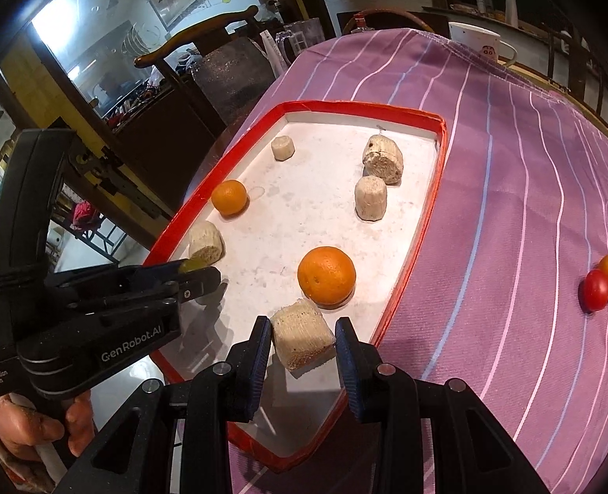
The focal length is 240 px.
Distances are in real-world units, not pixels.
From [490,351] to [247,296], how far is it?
0.17 metres

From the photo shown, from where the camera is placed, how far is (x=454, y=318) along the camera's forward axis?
0.12 meters

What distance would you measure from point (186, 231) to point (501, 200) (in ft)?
0.96

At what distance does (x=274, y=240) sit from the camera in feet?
0.63

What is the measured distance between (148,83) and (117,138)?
0.38 meters

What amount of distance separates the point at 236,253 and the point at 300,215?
0.204 ft

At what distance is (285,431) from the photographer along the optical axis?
115mm

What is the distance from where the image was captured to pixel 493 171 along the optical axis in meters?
0.16

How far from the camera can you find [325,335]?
114 millimetres

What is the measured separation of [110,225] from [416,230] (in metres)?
2.58

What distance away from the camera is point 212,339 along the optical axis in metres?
0.16

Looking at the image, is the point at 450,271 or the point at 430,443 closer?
the point at 430,443

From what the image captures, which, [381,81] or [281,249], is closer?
[281,249]

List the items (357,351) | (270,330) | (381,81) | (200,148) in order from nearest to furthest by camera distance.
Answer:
(357,351)
(270,330)
(381,81)
(200,148)

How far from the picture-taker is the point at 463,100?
0.713ft

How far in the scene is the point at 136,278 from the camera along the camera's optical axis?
0.454 feet

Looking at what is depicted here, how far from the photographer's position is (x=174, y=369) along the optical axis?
0.14 m

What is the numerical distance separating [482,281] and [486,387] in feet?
0.23

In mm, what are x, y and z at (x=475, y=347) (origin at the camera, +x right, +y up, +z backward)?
(104, -58, -108)

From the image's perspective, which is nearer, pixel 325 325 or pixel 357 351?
pixel 357 351

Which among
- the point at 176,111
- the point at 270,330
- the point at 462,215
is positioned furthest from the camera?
the point at 176,111

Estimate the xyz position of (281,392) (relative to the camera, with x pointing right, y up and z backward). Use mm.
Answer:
(-14, -90, -130)

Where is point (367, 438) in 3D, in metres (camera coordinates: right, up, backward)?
(0.037, -0.108, -0.102)
